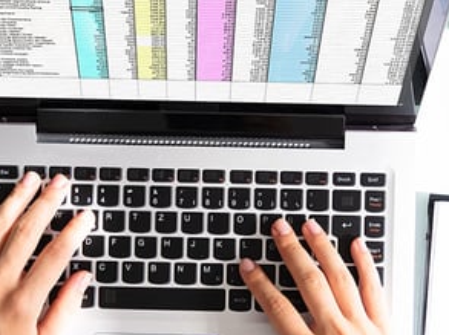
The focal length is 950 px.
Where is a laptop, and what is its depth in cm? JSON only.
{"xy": [192, 144], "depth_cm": 67.7}
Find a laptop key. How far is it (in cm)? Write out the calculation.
Position in the image: (161, 299)
Endpoints: (97, 297), (224, 300)
Span in pixels = √((224 - 97)² + (300 - 297)²) = 127 px
True span ≈ 9.0 cm
Depth = focal length · true span / span in pixels = 950 · 9.0 / 127 = 67.3 cm
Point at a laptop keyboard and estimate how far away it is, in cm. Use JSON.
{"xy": [204, 228], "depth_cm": 67.4}
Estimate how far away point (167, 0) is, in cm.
60.8
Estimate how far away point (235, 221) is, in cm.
67.4
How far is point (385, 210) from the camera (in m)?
0.673
